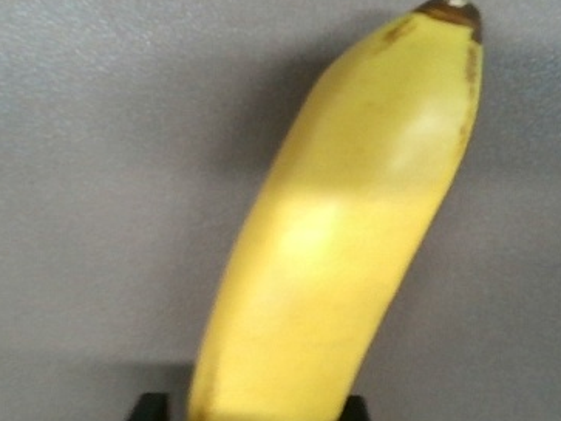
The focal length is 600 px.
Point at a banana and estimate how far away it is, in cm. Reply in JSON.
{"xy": [362, 172], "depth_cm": 11.9}
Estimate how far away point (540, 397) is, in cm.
17.1
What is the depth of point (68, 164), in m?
0.15
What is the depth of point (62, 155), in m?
0.15
